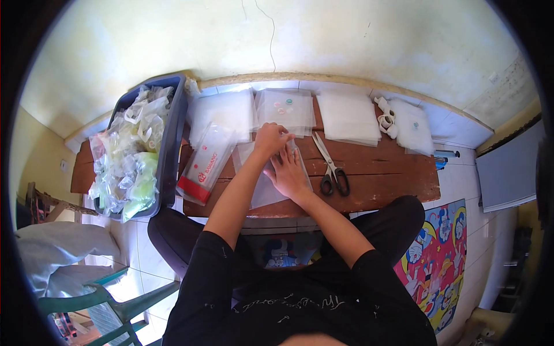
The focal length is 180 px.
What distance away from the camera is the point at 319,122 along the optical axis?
56.1cm

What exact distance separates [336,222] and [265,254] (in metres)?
0.473

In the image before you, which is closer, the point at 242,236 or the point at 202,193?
the point at 202,193

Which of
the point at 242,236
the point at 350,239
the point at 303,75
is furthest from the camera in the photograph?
the point at 242,236

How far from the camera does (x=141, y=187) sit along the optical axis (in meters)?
0.344

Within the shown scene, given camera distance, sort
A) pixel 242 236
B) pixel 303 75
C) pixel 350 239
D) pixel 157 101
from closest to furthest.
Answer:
pixel 350 239, pixel 157 101, pixel 303 75, pixel 242 236

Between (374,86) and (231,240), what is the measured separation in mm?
738

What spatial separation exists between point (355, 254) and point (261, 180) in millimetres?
351

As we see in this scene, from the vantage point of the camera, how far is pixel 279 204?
50.5 centimetres

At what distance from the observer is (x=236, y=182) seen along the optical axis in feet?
1.254

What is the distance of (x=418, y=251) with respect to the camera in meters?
0.734

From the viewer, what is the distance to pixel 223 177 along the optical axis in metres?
0.517

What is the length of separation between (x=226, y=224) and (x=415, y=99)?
0.893 meters

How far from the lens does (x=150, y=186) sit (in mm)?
351

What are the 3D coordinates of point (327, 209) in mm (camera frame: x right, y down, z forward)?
(115, 72, 413)

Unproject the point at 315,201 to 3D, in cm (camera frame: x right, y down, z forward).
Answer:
(9.1, 5.3, 43.8)

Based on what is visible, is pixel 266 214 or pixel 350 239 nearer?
pixel 350 239

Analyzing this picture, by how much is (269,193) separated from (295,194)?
9.7 cm

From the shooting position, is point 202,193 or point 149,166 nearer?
point 149,166

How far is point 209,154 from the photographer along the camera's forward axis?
0.515 metres

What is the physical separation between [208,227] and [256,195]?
0.743 ft

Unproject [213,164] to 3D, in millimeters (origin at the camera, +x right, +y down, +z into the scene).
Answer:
(-199, -46, 512)

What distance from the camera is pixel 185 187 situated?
0.506 metres
